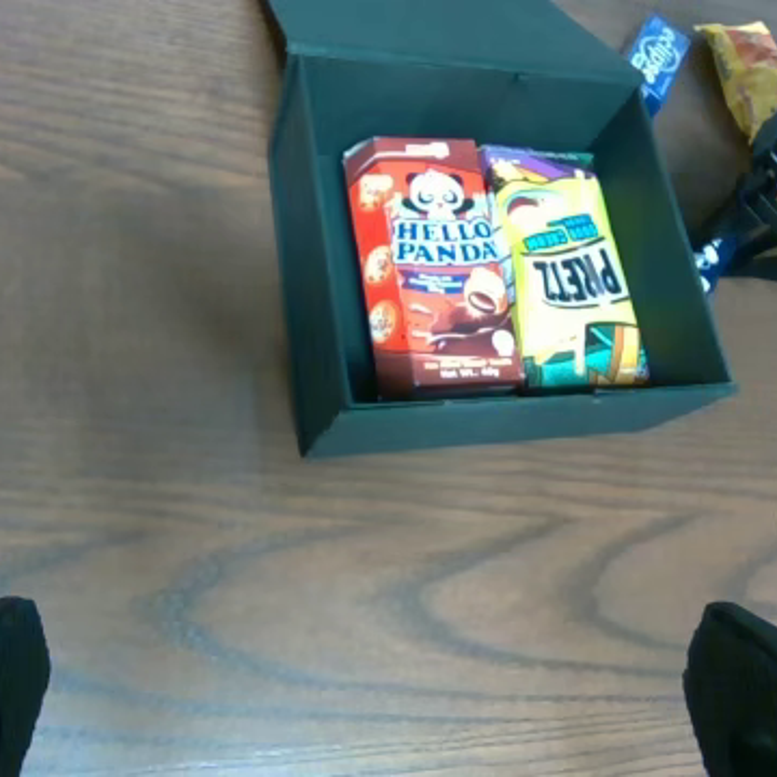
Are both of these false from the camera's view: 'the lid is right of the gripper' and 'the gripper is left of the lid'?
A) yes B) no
B
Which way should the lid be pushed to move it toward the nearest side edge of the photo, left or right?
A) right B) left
A
